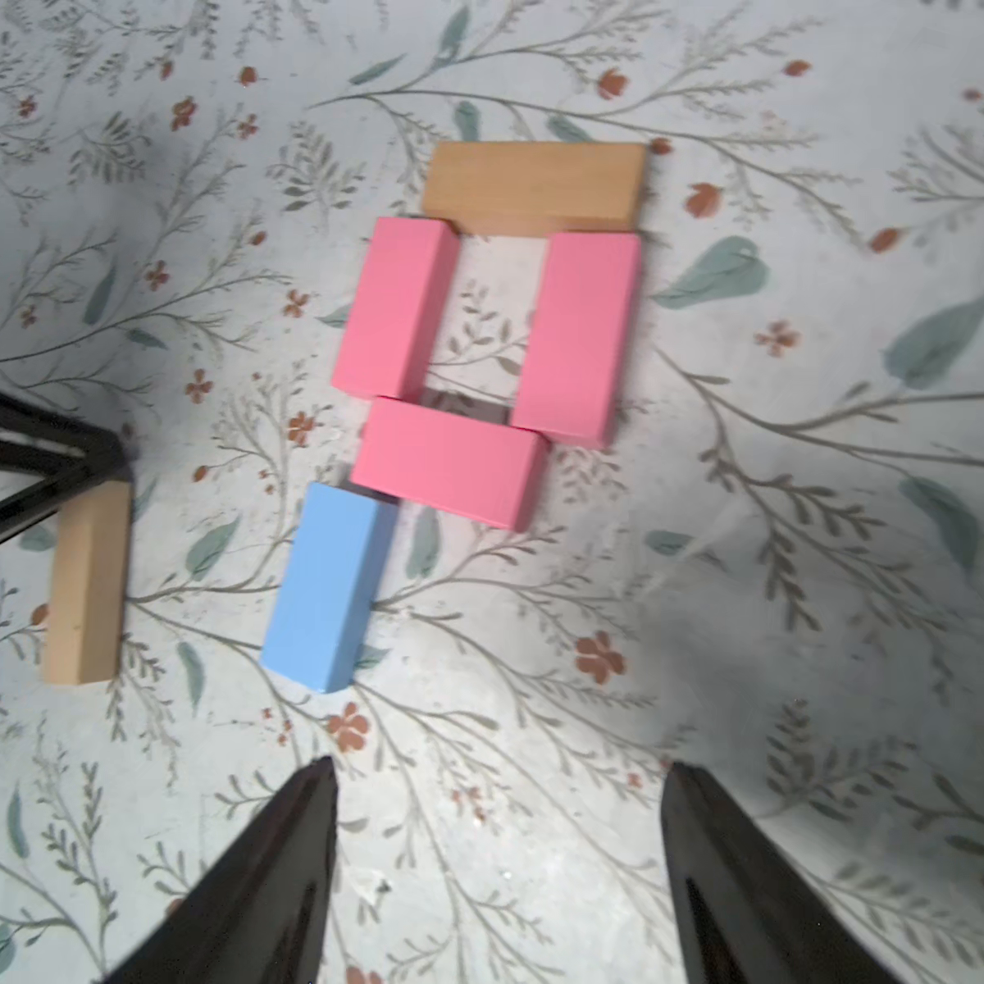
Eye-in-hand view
### Which side of the plain tan wooden brick located at (x=95, y=517) is the inner side, facing the blue brick located at (x=346, y=524), in the image, right or left?
right

### If this image were projected onto a thin screen and watched from behind the screen, would the pink brick located at (x=466, y=466) appear to the left or right of the plain tan wooden brick located at (x=95, y=517)?
left

